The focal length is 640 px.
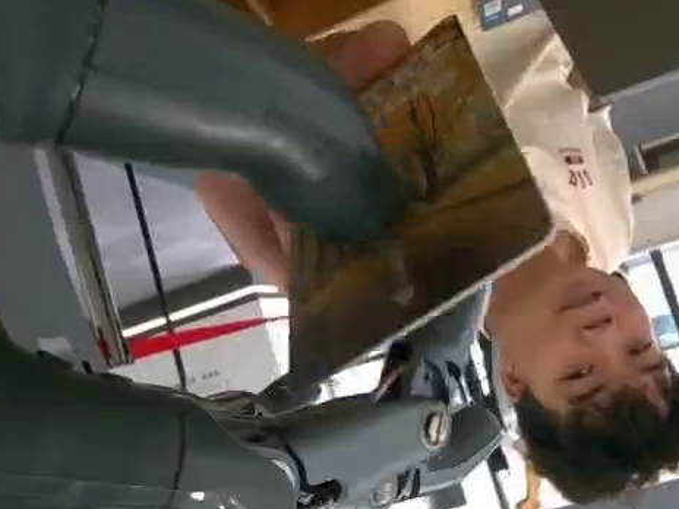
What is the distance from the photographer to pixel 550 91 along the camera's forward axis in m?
0.94

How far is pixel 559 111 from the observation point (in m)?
0.95

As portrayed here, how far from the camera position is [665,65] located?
26.9 centimetres

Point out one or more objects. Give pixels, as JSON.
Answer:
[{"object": "brownish printed rectangular card", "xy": [436, 196]}]

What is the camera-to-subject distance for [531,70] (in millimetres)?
910

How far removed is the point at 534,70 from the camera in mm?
915
